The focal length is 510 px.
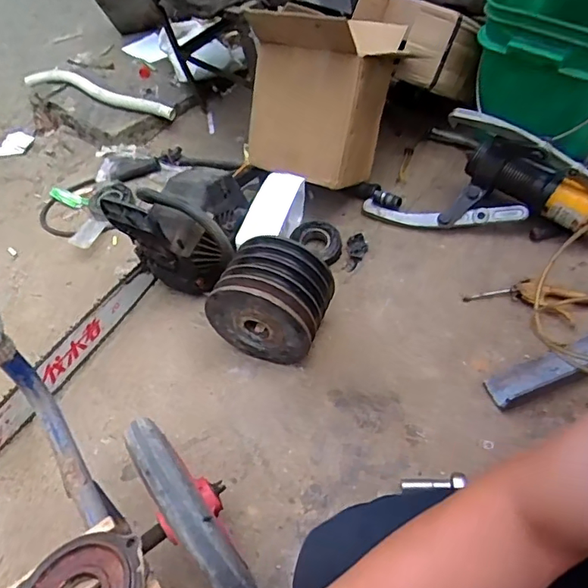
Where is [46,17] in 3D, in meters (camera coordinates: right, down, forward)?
(-0.829, -0.928, 1.693)

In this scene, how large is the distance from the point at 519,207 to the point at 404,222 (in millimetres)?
221

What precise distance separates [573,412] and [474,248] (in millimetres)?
332

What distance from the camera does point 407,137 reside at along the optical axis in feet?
3.515

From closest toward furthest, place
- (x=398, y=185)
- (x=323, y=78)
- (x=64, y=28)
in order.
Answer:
(x=323, y=78) < (x=398, y=185) < (x=64, y=28)

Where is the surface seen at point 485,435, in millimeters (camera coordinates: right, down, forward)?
(298, 220, 788)

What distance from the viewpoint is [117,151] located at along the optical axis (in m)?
1.329

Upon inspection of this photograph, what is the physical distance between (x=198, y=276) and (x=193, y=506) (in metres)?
0.547

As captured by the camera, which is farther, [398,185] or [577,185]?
[398,185]

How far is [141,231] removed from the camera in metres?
0.954

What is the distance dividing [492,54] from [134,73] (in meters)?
1.058

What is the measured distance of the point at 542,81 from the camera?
2.736ft

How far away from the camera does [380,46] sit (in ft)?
3.259

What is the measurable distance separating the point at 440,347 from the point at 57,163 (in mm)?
1169

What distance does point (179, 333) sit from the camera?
1056 millimetres

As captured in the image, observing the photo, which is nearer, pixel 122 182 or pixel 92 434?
pixel 92 434

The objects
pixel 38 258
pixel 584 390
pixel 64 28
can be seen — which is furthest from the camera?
pixel 64 28

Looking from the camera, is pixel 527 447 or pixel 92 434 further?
pixel 92 434

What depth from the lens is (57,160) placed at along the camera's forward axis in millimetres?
1437

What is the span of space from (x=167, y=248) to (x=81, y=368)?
1.008 feet

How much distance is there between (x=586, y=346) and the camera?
2.609ft

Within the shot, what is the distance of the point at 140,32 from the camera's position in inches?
59.29

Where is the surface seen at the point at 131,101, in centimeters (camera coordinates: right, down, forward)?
(-43.5, -51.5, 135.3)
